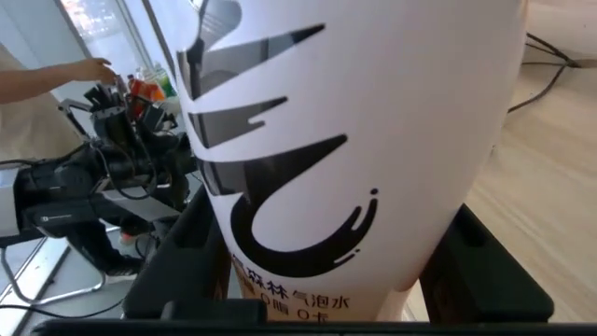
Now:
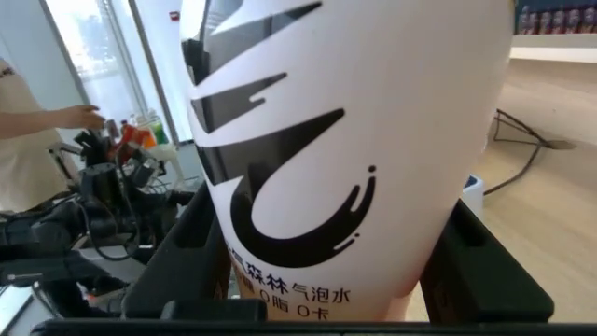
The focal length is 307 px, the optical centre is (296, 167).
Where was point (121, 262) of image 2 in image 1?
[142, 201]
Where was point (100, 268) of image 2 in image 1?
[123, 208]
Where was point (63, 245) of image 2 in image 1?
[87, 187]
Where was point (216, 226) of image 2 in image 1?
on the gripper
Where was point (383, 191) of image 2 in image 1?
moved
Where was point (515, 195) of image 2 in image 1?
[534, 115]
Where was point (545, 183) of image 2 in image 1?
[568, 101]
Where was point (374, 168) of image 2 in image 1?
moved
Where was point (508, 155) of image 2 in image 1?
[530, 78]
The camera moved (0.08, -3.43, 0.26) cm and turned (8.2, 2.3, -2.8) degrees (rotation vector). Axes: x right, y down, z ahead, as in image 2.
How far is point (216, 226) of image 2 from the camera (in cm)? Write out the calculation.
Match in image 1: it moves with the camera, so can't triangulate
Estimated depth ~ 8.7 cm
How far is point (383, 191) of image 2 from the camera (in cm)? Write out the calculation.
Match in image 1: it moved, so can't triangulate
Estimated depth ~ 6.2 cm
